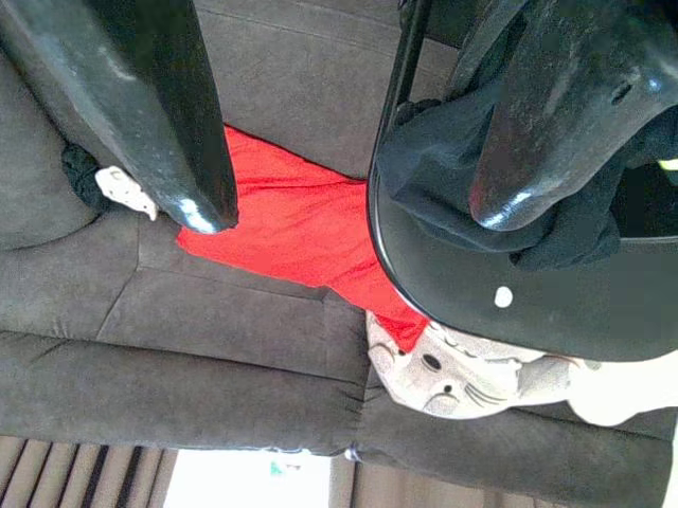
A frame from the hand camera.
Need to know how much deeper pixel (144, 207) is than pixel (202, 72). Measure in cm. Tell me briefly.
Roughly 76.0 cm.
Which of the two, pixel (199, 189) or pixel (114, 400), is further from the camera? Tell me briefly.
Pixel (114, 400).
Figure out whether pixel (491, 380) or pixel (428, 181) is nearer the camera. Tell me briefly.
Pixel (428, 181) is closer to the camera.
